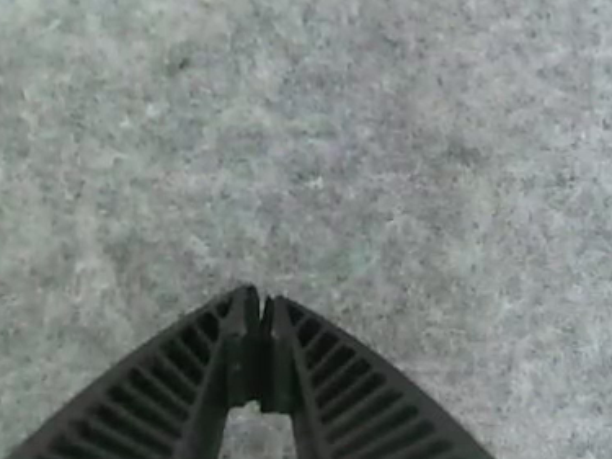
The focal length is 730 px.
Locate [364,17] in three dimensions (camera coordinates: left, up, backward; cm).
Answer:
(-1.3, 4.6, -15.9)

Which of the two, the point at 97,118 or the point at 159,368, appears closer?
the point at 159,368

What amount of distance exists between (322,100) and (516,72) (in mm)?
48

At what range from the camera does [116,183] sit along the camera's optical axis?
143mm

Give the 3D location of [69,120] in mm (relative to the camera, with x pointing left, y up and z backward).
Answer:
(45, 21, -142)

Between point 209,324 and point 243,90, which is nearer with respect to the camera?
point 209,324

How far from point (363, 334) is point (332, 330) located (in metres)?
0.03

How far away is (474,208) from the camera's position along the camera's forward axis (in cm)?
16.1

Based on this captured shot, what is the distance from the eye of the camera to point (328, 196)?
153 millimetres

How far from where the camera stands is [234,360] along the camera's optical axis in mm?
117

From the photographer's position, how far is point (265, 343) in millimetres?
126

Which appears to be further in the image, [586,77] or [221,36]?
[586,77]

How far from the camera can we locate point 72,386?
138 mm

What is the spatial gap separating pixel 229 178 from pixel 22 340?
49mm

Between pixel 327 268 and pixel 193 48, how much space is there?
53 millimetres

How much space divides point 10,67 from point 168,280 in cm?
5.0

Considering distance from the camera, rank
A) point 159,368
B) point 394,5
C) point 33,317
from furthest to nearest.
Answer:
point 394,5 → point 33,317 → point 159,368

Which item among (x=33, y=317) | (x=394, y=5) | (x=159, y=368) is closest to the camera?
(x=159, y=368)

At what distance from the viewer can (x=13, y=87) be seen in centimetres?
14.0

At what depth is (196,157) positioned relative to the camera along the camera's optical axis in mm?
147

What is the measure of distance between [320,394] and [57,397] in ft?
0.19

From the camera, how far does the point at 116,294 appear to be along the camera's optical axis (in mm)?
141

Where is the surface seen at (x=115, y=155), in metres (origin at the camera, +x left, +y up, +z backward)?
(0.037, 0.014, -0.143)
